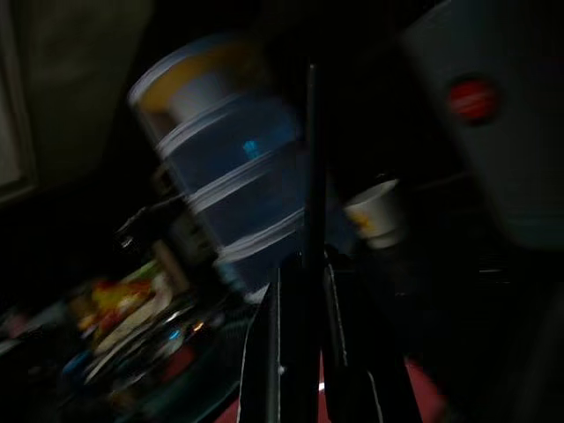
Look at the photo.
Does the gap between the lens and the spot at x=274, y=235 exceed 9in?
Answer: Yes
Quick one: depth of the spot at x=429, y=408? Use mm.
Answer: Estimated at 224mm.
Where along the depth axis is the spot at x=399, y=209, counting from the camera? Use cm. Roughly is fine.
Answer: The depth is 56cm.
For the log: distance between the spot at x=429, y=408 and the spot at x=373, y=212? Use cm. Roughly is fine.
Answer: ~34cm
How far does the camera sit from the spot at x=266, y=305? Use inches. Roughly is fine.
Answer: The camera is 3in from the spot at x=266, y=305.
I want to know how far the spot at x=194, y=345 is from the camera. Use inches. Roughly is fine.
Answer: 17in from the camera.
